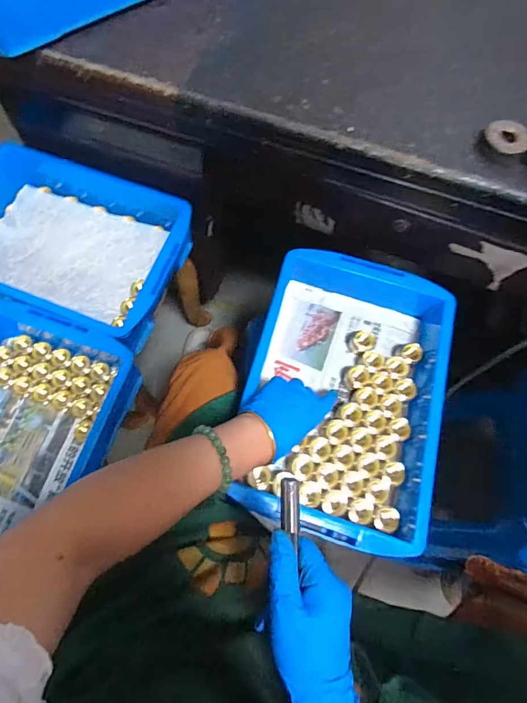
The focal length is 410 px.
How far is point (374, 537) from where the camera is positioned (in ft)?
1.602

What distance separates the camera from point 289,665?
30.7cm

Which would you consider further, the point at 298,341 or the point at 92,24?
the point at 298,341

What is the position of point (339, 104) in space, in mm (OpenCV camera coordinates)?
(73, -243, 390)

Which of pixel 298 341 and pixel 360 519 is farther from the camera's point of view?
pixel 298 341

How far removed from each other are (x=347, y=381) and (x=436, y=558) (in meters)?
0.448

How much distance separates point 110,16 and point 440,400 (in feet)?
1.936

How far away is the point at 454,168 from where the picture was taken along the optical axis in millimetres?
387

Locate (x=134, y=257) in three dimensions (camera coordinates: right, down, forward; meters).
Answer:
(-0.217, -0.157, 0.648)

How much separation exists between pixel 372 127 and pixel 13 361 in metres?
0.565

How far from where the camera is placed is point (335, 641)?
318 millimetres

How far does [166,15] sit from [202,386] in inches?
17.96

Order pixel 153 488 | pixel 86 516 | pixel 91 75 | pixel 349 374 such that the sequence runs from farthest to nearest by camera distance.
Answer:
pixel 349 374
pixel 91 75
pixel 153 488
pixel 86 516

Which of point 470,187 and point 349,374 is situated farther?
point 349,374

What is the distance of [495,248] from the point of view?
0.559 m

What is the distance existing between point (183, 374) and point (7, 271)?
324 millimetres

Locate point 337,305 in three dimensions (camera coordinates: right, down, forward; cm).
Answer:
(11.1, -7.3, 63.4)

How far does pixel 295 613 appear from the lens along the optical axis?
31.5 cm

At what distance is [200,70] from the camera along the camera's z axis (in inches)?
15.81

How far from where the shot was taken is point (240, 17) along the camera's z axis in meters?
0.429

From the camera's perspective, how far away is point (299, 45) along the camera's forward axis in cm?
42.0

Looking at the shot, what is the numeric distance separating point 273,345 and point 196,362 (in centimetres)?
11.8

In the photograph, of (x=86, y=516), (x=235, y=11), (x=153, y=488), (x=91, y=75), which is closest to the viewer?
(x=86, y=516)
